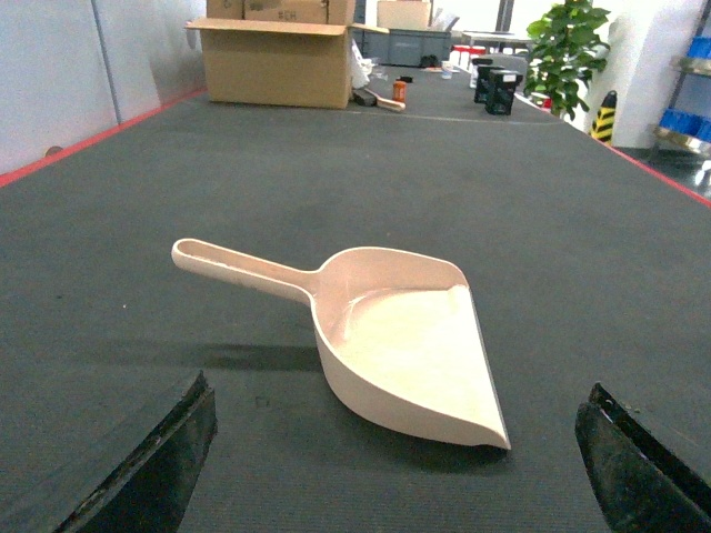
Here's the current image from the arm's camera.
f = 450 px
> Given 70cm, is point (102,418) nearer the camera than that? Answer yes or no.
yes
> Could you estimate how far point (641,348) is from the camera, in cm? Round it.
It's 45cm away.
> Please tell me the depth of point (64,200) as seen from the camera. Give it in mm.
About 715mm.
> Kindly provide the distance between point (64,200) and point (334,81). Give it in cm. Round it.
About 94cm, straight-line.
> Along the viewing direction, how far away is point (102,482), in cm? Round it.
That's 7cm.
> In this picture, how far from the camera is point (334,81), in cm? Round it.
I'd say 141cm.
